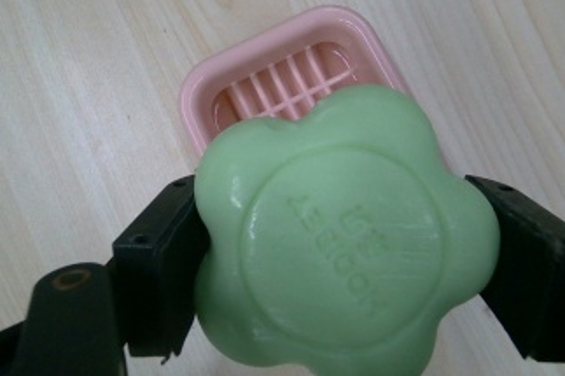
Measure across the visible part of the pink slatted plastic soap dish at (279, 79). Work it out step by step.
Real size ≈ 8.1 cm
Edges: (180, 108), (380, 44)
Size in the image = √((380 − 180)² + (108 − 44)²) = 210 px
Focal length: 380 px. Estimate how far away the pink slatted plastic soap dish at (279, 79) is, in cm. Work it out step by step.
Depth = focal length × real size ÷ size in the image = 380 × 8.1 ÷ 210 = 14.7 cm
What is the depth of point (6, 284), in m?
0.172
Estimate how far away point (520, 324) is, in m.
0.073
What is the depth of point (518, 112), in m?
0.179
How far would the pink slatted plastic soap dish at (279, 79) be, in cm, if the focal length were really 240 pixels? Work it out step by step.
Depth = focal length × real size ÷ size in the image = 240 × 8.1 ÷ 210 = 9.3 cm
